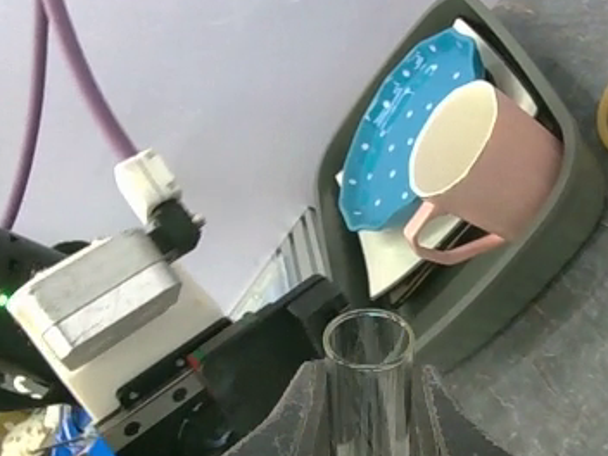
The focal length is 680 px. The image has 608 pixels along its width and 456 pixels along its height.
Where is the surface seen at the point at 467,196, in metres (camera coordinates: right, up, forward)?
(0.103, 0.020, 0.418)

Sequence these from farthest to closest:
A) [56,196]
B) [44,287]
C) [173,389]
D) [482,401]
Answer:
[56,196] > [482,401] > [173,389] > [44,287]

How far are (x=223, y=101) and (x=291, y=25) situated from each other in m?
0.12

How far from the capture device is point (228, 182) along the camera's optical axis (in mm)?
852

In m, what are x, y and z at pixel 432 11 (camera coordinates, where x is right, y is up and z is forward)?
(0.126, 0.210, 0.664)

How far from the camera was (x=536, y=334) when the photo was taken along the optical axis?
0.45 metres

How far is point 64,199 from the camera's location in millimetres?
824

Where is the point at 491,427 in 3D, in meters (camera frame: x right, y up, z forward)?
(0.131, -0.140, 0.454)

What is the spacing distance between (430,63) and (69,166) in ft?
1.39

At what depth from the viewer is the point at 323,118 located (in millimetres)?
814

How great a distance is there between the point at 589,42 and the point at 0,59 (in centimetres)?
57.3

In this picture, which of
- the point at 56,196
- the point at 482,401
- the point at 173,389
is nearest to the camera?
the point at 173,389

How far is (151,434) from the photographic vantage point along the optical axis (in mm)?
247

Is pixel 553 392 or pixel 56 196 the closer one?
pixel 553 392

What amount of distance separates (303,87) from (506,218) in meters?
0.41

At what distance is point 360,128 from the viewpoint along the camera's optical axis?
0.69 metres

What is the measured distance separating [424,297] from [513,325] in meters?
0.11

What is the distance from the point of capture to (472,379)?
0.49 meters

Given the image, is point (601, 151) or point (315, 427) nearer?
point (315, 427)

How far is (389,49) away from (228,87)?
185 mm

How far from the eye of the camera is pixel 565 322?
17.14 inches

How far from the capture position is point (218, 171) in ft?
2.77

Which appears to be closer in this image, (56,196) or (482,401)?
(482,401)
